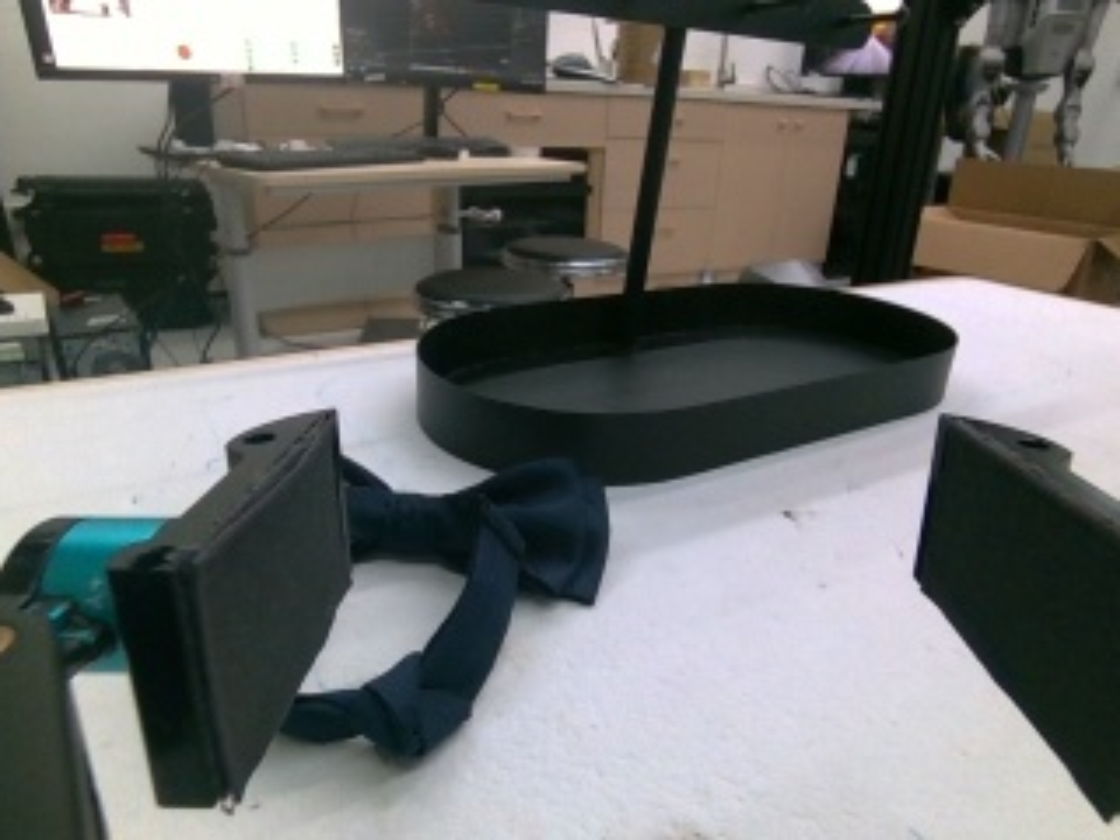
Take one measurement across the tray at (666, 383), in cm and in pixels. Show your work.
Real span ≈ 25.4 cm
Edges: (417, 411), (950, 354)
Span in pixels = √((950 - 417)² + (411 - 354)²) = 536 px
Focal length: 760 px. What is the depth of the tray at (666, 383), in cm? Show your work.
Distance = focal length · real span / span in pixels = 760 · 25.4 / 536 = 36.0 cm
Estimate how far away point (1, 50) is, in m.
2.415
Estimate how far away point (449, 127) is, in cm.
259.4
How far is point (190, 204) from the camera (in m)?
2.491
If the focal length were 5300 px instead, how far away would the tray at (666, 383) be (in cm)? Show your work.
Distance = focal length · real span / span in pixels = 5300 · 25.4 / 536 = 251.2 cm
